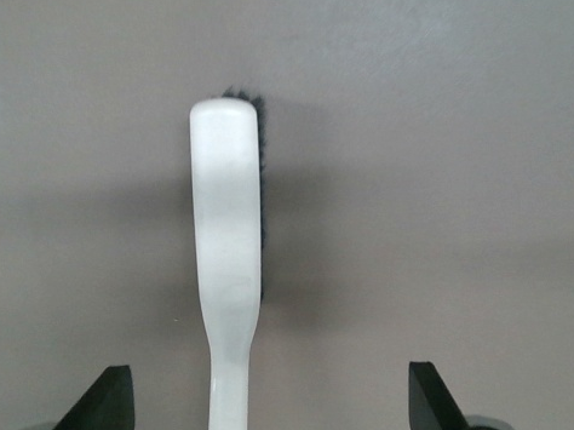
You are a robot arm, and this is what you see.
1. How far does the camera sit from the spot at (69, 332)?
0.349 metres
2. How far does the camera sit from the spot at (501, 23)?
0.279 metres
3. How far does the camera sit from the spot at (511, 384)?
0.336 metres
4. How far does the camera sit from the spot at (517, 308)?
0.323 metres
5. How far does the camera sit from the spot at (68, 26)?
0.296 metres
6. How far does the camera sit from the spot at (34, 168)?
0.320 metres
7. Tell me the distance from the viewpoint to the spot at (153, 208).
0.322 metres
